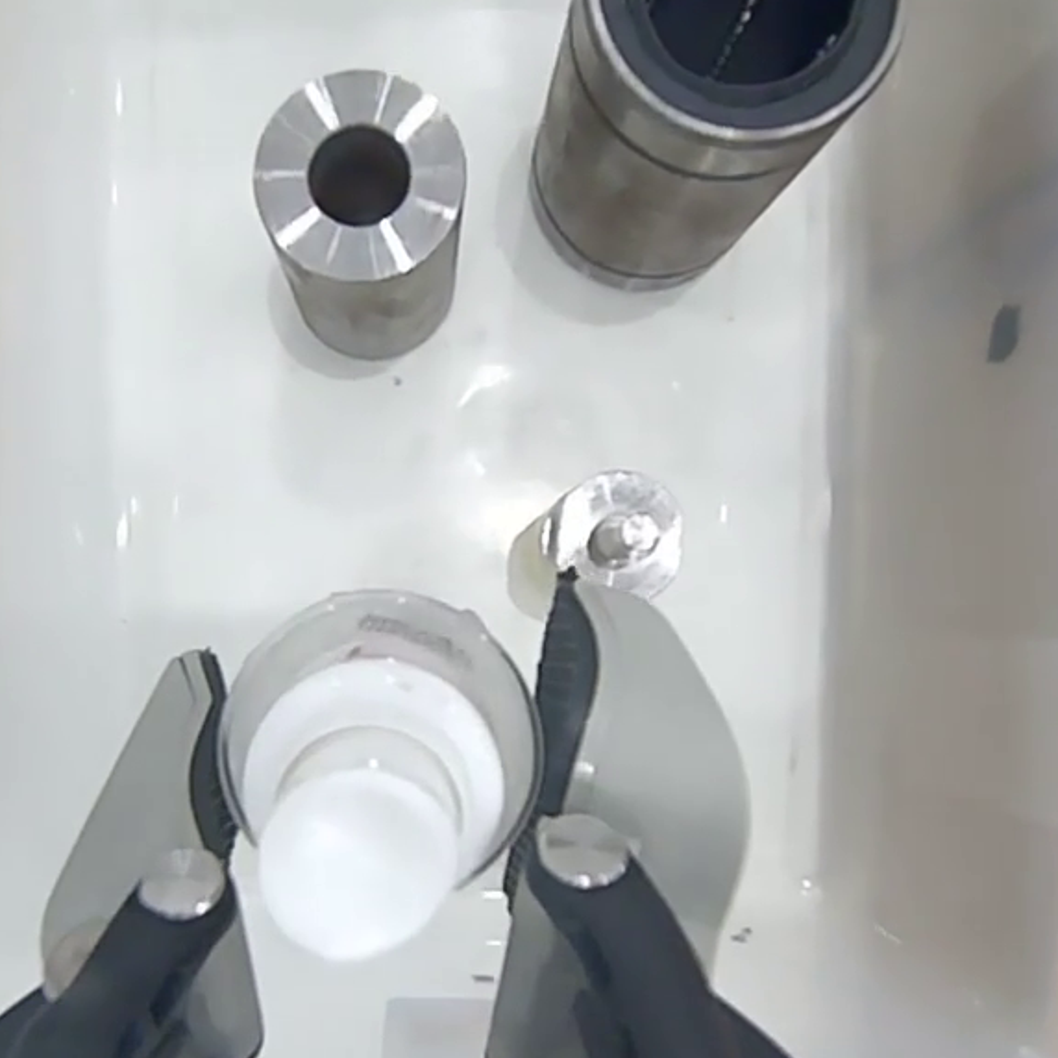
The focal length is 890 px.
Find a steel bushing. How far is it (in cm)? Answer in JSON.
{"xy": [363, 204], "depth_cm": 16.3}
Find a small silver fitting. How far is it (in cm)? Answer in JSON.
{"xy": [618, 535], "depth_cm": 16.3}
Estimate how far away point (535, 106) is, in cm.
20.0
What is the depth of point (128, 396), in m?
0.21
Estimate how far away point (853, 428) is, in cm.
20.1
